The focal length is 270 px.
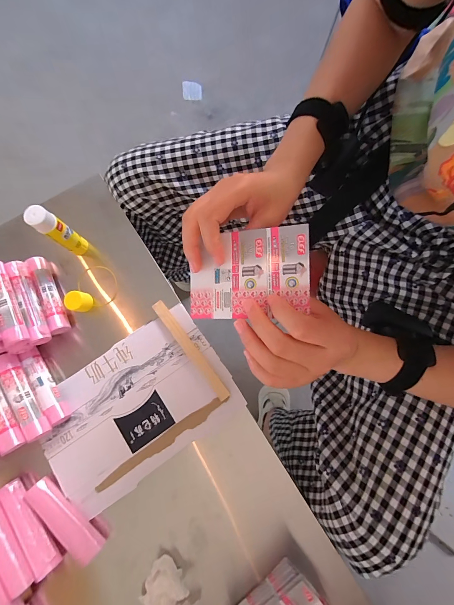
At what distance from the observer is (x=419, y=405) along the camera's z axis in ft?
1.041

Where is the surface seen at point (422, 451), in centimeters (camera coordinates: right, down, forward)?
(21.4, 16.3, 30.1)

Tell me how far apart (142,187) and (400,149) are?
0.342m

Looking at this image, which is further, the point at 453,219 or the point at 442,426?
the point at 442,426

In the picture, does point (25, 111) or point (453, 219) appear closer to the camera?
point (453, 219)

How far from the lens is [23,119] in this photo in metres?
1.032

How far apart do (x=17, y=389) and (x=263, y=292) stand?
13.83 inches

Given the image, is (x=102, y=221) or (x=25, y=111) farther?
(x=25, y=111)

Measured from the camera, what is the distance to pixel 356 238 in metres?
0.386

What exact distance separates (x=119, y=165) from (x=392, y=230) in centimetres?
40.6

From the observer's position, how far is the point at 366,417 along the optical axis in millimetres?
333

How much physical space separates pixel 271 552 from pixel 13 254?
0.615 metres

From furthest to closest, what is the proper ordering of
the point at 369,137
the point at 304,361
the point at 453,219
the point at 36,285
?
the point at 36,285 > the point at 369,137 > the point at 453,219 > the point at 304,361

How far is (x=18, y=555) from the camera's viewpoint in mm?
337

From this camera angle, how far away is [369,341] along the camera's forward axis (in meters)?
0.285

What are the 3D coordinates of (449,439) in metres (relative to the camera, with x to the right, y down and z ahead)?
(0.251, 0.155, 0.310)

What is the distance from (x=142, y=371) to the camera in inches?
16.16

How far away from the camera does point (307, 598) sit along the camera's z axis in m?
0.315

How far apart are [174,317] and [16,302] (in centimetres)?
21.1

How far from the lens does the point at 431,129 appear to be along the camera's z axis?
0.743 feet

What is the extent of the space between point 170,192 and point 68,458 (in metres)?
0.417

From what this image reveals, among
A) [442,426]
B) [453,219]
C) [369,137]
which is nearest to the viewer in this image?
[453,219]

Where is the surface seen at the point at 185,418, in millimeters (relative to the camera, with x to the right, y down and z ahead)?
(-60, 168, 396)
